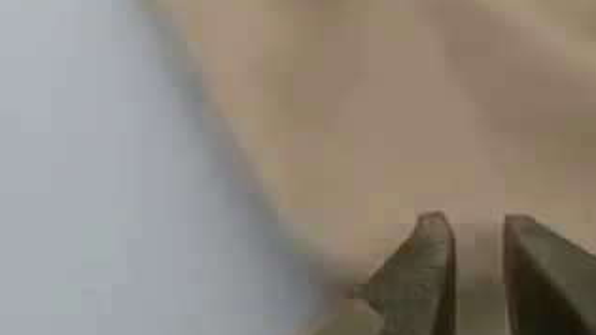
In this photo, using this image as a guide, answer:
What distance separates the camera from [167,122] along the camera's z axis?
0.948 feet

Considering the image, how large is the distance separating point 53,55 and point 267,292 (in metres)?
0.162

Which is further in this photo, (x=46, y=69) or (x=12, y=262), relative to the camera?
(x=46, y=69)

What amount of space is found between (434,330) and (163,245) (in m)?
0.197

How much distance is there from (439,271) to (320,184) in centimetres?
17.9

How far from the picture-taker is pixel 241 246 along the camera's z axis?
0.819ft

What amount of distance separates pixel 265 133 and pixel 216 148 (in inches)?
0.90

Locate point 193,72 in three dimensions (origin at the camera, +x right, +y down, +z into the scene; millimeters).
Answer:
(-48, -45, 306)

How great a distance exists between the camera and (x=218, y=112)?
28.7 centimetres

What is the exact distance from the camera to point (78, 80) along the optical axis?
1.000 feet

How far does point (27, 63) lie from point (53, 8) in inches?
1.57

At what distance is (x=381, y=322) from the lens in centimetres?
6.8

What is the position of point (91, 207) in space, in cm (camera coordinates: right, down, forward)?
(-7.9, 1.5, 26.3)

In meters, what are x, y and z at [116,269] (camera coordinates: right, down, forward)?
(-0.066, 0.038, 0.246)

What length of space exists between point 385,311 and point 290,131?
0.676 feet

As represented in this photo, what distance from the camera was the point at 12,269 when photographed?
0.811 ft

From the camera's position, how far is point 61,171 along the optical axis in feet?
0.897

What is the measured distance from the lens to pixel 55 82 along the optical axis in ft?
0.998

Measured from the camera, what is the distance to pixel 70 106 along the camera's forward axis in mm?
295
